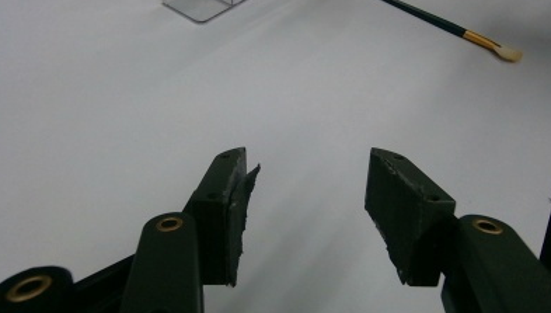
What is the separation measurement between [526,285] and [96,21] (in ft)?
1.111

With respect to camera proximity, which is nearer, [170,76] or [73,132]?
[73,132]

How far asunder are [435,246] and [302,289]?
0.100m

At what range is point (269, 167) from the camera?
0.199 m

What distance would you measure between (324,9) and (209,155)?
0.212 metres

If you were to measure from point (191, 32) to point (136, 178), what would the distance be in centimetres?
15.3

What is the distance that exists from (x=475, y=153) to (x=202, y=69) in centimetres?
21.9

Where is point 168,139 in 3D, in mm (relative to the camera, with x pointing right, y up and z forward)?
(-72, 11, 206)

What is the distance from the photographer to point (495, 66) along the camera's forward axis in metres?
0.276

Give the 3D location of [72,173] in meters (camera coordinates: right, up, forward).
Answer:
(-0.125, -0.010, 0.188)

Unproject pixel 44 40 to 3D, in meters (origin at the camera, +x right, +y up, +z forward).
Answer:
(-0.197, 0.099, 0.258)

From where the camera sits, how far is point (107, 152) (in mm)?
198

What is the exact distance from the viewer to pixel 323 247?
170mm

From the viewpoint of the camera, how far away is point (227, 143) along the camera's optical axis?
0.207m

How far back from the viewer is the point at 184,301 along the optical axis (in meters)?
0.051

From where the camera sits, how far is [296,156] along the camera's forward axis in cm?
20.5

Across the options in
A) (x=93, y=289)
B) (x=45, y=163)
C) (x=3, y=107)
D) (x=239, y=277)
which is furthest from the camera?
(x=3, y=107)

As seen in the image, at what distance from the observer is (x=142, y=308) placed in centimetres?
4.9

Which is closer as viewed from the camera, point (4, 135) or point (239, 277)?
point (239, 277)

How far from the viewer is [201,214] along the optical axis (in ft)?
0.242

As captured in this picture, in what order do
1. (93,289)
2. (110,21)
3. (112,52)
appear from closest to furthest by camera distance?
(93,289) → (112,52) → (110,21)

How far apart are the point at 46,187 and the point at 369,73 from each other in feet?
0.810

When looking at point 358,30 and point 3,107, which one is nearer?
point 3,107
